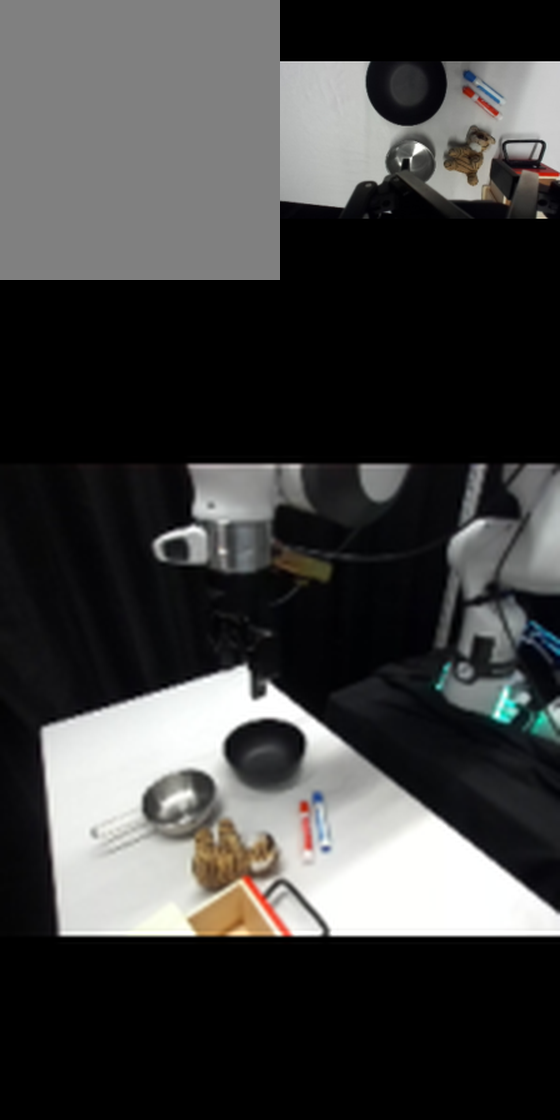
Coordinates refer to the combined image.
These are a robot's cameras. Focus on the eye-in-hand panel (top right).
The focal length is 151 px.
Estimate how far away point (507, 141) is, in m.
0.388
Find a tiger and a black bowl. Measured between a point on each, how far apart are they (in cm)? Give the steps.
Tiger: pixel (469, 154), depth ≈ 39.1 cm
Black bowl: pixel (406, 92), depth ≈ 38.9 cm
Offset across the image ≈ 22.8 cm
Depth offset = 39.1 − 38.9 = 0.2 cm
Straight-line distance = √(offset across the image² + depth offset²) = √(22.8² + 0.2²) = 22.8 cm
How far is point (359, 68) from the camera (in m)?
0.379
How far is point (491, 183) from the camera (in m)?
0.452
